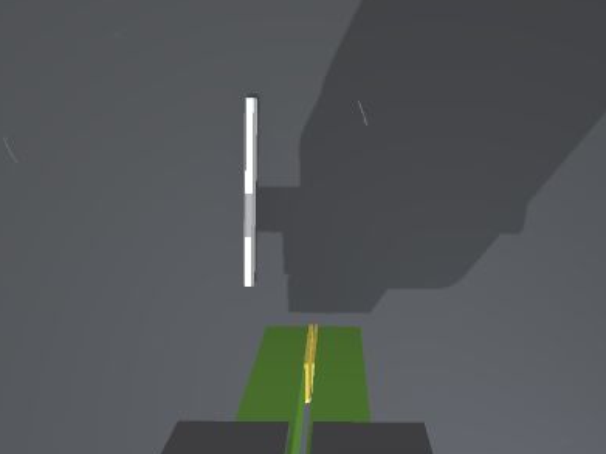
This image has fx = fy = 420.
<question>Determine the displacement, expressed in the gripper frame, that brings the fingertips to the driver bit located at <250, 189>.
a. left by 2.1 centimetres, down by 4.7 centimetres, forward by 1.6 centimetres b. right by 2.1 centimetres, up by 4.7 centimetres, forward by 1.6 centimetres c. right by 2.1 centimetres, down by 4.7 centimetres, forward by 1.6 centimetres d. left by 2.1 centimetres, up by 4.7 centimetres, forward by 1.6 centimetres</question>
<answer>d</answer>
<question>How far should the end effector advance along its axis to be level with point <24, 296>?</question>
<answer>2.0 centimetres.</answer>
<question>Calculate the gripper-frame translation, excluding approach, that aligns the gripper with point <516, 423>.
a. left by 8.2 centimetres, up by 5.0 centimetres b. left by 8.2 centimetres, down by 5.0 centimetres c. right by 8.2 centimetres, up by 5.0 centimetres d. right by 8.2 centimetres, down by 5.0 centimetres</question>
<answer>d</answer>
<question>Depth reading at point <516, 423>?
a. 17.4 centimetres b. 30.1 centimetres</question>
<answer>a</answer>
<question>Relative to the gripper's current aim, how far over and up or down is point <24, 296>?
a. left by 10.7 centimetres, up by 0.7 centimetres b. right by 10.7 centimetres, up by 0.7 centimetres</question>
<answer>a</answer>
